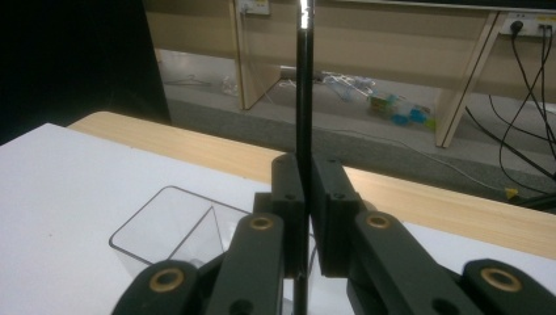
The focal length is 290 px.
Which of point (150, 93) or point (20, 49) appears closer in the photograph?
point (20, 49)

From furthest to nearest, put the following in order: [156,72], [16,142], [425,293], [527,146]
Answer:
[527,146] > [156,72] > [16,142] > [425,293]

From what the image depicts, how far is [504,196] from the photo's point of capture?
1.29 metres

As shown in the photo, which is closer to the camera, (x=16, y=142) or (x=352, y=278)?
(x=352, y=278)

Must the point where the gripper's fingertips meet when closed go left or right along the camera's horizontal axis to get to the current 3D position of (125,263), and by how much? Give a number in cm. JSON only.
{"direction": "left", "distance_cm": 11.0}

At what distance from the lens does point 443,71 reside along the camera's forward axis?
4.402 ft

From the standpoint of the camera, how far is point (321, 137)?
5.478 ft

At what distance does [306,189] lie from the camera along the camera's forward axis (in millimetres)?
102

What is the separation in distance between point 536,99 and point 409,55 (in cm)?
56.1

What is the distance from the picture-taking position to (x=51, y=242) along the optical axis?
305 millimetres

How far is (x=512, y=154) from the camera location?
4.989 feet

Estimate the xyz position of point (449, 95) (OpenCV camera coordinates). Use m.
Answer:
(0.919, -0.335, 1.521)

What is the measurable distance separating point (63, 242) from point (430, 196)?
444 millimetres

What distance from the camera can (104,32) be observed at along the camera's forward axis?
111.3cm

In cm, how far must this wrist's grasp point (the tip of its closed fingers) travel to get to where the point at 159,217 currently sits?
14.9

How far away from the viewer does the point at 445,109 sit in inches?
60.95

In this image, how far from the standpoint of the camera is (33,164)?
40.9cm

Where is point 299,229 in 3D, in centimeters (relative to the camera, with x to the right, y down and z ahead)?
(0.6, 1.9, 7.7)

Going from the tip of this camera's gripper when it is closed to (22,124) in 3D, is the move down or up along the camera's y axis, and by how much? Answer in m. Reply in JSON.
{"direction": "up", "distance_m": 0.118}

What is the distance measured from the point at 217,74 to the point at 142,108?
3.705ft

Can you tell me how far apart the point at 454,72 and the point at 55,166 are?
5.001 feet

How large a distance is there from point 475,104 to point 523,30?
0.85m

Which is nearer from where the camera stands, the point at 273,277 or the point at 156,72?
the point at 273,277

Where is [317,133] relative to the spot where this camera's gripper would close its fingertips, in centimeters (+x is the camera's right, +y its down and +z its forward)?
(23.0, -15.1, 158.9)

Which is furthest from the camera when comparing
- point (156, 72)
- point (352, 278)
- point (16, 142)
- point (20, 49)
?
point (156, 72)

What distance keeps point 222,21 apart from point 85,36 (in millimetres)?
766

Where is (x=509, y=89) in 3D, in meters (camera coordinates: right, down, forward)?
(1.028, -0.300, 1.255)
